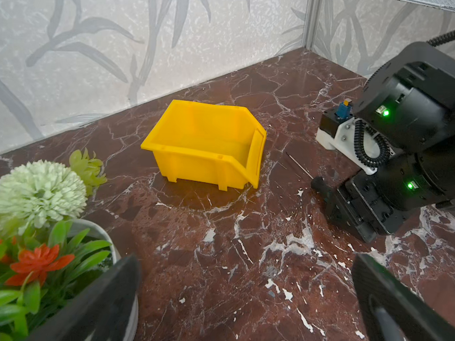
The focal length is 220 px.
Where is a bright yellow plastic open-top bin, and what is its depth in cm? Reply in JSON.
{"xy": [205, 140], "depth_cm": 44.8}
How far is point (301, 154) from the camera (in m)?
0.429
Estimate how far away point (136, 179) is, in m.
0.388
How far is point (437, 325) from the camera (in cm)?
5.9
